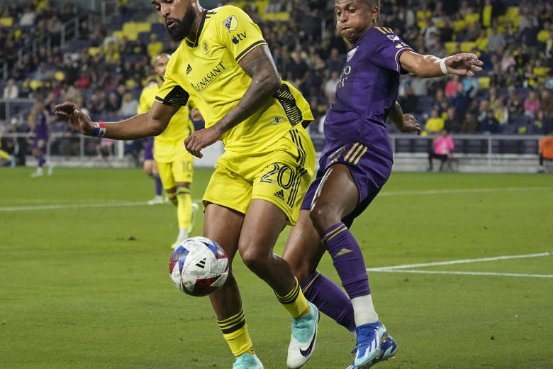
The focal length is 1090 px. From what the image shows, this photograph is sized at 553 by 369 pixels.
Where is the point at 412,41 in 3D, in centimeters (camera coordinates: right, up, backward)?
(454, 478, -3629)

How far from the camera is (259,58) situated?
5985 mm

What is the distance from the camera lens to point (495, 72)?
1374 inches

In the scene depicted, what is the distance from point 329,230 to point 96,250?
755cm

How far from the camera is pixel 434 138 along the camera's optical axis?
34600 mm

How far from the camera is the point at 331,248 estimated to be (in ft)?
20.6

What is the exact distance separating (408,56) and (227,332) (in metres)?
1.90

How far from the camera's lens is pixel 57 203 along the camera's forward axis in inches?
853

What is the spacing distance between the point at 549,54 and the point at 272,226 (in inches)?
1179

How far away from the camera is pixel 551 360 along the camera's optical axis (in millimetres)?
6569

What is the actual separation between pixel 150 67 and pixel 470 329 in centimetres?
3418

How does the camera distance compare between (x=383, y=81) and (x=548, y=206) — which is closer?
(x=383, y=81)

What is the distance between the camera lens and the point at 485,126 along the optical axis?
33.6 metres

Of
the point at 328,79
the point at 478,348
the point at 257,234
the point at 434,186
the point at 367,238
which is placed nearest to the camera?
the point at 257,234

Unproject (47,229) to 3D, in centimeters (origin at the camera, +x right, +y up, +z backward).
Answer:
(-338, -66, -1609)

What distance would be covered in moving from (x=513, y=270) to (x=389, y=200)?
10.9 m

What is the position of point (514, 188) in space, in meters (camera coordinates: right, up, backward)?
(5.72, -0.09, -26.08)

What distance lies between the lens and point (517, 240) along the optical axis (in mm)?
14303

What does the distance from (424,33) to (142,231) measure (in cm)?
2273

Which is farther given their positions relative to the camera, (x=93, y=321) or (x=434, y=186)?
(x=434, y=186)

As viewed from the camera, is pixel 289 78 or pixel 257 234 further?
pixel 289 78

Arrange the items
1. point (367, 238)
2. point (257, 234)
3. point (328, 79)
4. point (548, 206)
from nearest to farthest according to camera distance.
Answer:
point (257, 234)
point (367, 238)
point (548, 206)
point (328, 79)

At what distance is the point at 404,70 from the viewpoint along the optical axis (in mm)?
6421
